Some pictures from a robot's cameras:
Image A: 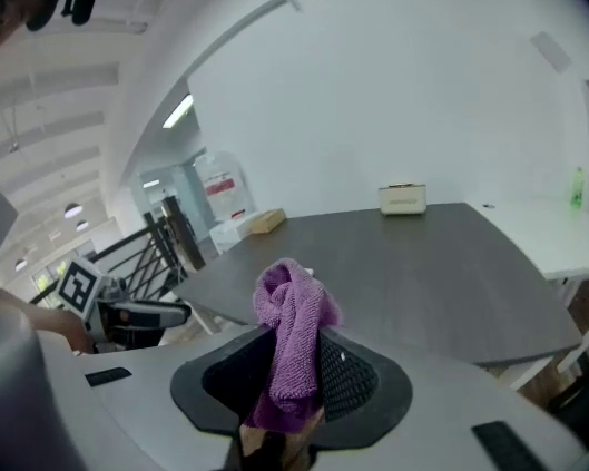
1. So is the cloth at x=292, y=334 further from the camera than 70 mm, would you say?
Yes.
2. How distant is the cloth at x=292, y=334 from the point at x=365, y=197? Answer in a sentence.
The estimated distance from the cloth at x=292, y=334 to the point at x=365, y=197 is 912 mm.
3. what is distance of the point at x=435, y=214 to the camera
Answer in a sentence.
In this image, the depth of the point at x=435, y=214 is roughly 617 mm.
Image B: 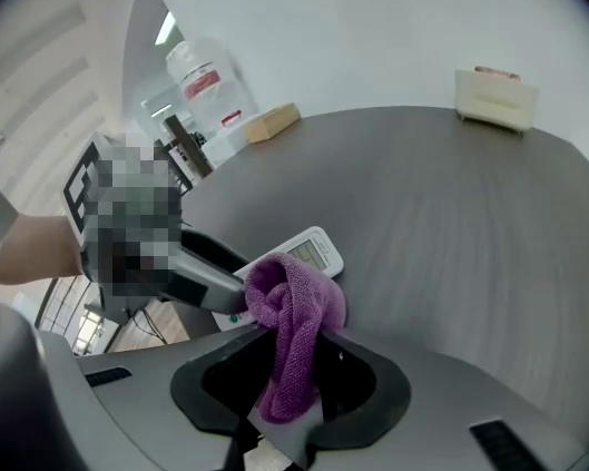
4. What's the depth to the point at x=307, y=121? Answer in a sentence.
Relative to the camera, the point at x=307, y=121 sits at a depth of 609 mm.
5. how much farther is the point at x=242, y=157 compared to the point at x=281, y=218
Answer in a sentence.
The front-to-back separation from the point at x=281, y=218 back to the point at x=242, y=157 is 331 mm.
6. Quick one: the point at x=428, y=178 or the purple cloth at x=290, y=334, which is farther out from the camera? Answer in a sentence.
Checking the purple cloth at x=290, y=334 against the point at x=428, y=178, the farther from the camera turns out to be the point at x=428, y=178.
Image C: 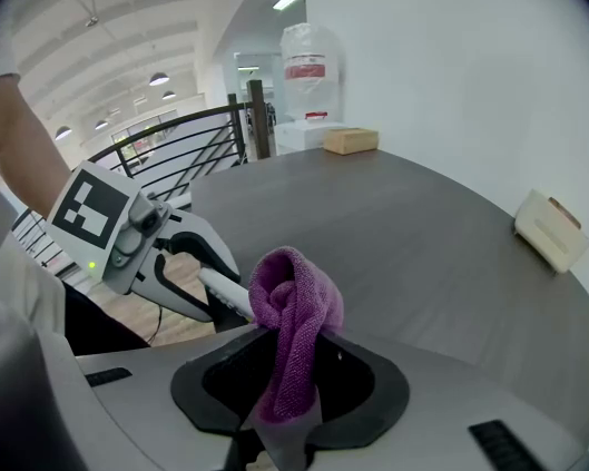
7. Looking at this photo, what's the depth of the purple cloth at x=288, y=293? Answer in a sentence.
In this image, the depth of the purple cloth at x=288, y=293 is roughly 102 mm.
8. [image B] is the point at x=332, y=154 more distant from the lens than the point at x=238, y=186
No.
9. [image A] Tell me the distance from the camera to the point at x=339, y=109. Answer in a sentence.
In camera coordinates, the point at x=339, y=109 has a depth of 728 mm.
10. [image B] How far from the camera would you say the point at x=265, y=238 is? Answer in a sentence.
The camera is separated from the point at x=265, y=238 by 223 mm.
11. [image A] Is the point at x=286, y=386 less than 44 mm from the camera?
No.
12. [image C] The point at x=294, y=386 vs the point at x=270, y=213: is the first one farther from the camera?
No.
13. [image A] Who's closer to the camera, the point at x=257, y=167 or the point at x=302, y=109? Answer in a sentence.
For the point at x=257, y=167 versus the point at x=302, y=109, closer to the camera is the point at x=302, y=109.
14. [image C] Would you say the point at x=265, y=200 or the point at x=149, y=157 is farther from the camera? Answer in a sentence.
Measured from the camera, the farther of the point at x=265, y=200 and the point at x=149, y=157 is the point at x=149, y=157.
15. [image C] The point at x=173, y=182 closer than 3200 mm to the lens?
Yes.
